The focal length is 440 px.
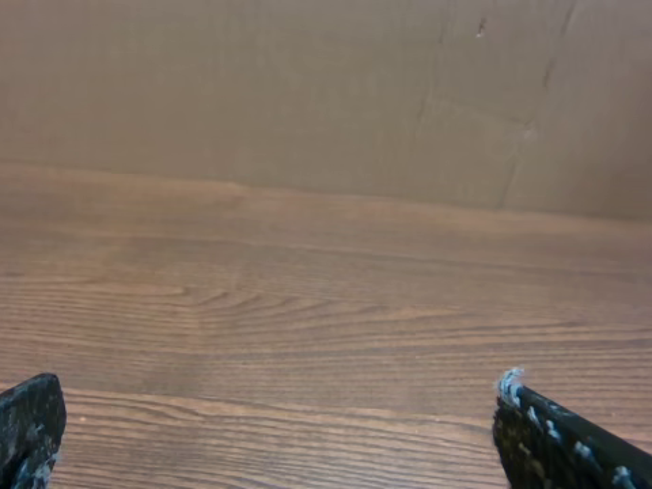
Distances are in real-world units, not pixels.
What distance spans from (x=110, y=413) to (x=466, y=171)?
1.745ft

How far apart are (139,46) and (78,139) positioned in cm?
15.5

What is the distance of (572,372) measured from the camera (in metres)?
0.371

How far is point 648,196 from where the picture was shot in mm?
665

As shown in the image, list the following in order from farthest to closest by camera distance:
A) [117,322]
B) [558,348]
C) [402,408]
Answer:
[558,348] > [117,322] > [402,408]

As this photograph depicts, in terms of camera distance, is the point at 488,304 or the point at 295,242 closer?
the point at 488,304

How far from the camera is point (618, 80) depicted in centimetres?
58.4

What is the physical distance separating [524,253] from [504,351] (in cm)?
19.6

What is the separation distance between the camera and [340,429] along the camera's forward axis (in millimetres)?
288

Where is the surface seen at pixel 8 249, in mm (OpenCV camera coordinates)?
(-310, 5, 403)

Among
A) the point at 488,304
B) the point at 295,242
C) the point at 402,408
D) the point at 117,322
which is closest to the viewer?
the point at 402,408

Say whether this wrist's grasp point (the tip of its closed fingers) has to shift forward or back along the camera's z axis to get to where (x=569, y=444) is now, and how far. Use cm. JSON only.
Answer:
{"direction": "back", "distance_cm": 1.8}

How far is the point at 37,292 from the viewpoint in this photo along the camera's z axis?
1.165ft

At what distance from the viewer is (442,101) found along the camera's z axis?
58.1 cm

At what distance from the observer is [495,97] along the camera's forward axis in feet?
1.913

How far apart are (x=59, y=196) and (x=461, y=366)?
483 millimetres

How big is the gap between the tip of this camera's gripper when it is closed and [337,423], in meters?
0.215

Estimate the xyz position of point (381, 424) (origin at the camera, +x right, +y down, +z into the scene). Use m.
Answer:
(0.036, 0.120, 0.297)

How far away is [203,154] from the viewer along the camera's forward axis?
59.3 cm

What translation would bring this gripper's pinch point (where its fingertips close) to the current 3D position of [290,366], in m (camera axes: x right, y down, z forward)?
(-0.018, 0.057, 0.235)

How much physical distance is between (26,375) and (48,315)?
63mm

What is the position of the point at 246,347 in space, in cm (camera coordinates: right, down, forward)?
(-6.2, 8.0, 34.0)

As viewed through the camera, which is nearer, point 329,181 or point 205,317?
point 205,317

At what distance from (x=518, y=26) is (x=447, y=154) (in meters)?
0.167

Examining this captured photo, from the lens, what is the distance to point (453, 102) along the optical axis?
583 millimetres

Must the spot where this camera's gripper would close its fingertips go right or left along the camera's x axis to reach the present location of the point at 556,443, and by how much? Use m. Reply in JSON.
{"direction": "right", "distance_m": 0.050}

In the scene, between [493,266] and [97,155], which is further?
[97,155]
